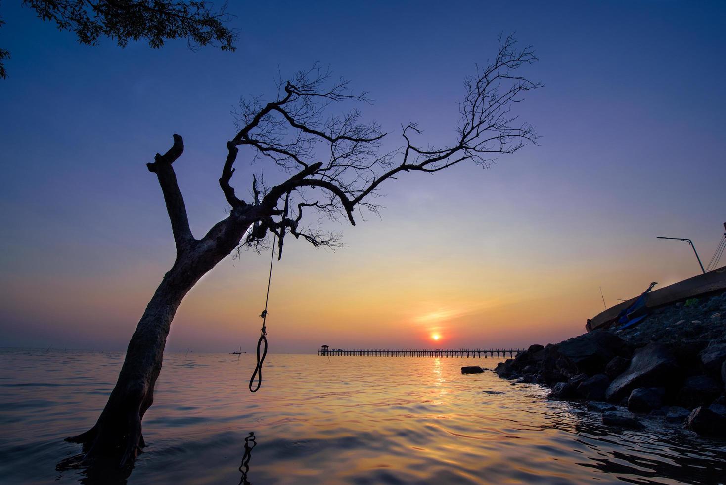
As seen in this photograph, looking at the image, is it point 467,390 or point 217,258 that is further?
point 467,390

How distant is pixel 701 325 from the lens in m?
11.1

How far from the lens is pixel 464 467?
3574 millimetres

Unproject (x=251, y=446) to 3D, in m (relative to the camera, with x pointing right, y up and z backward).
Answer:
(-1.49, -2.71, -4.23)

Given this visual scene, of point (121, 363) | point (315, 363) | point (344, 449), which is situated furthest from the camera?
point (315, 363)

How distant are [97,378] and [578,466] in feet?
60.6

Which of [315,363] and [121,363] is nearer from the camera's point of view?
[121,363]

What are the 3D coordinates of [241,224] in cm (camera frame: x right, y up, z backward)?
(-210, 31, -549)

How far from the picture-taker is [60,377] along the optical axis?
46.1 ft

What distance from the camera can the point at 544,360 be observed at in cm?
1738

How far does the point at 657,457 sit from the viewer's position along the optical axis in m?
4.01

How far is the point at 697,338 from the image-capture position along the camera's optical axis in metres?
9.73

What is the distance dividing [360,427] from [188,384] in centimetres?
1054

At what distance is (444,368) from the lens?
34.2 metres

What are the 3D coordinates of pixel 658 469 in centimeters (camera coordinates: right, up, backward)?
(333, -256, -358)

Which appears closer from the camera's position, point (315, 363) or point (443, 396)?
point (443, 396)

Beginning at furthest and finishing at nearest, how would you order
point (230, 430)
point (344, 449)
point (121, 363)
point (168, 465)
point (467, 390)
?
1. point (121, 363)
2. point (467, 390)
3. point (230, 430)
4. point (344, 449)
5. point (168, 465)

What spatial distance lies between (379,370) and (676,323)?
19.7 m

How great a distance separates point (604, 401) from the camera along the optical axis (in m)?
9.30

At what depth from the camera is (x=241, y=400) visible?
28.0ft

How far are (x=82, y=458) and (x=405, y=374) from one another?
21.1 m

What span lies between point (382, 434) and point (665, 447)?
3998 mm

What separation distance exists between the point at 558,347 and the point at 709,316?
18.0 ft
